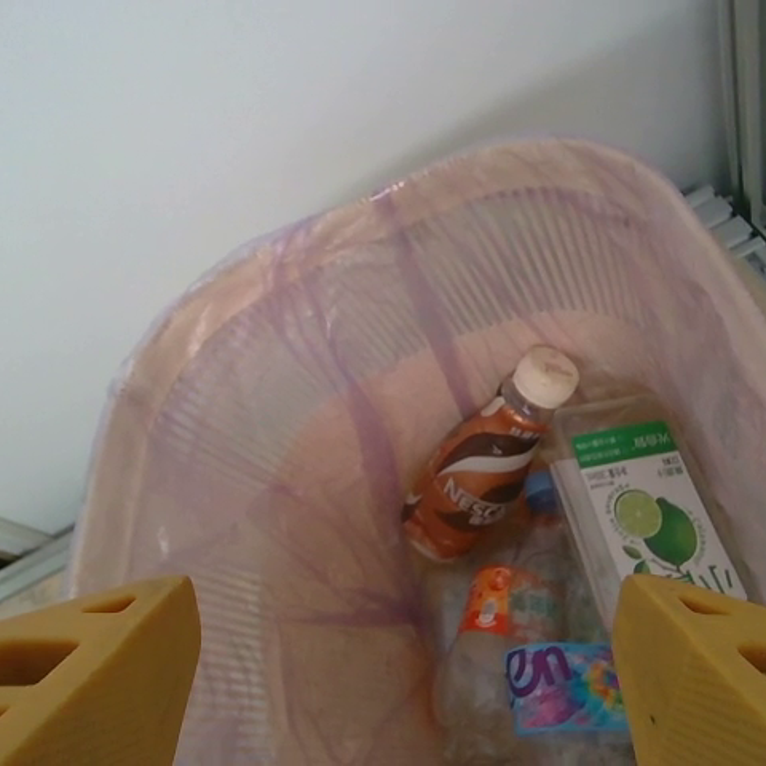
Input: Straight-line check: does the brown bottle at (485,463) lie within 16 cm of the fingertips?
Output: no
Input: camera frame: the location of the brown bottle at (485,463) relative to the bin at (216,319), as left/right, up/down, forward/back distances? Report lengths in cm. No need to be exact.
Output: right: 13, then down: 8, then forward: 7
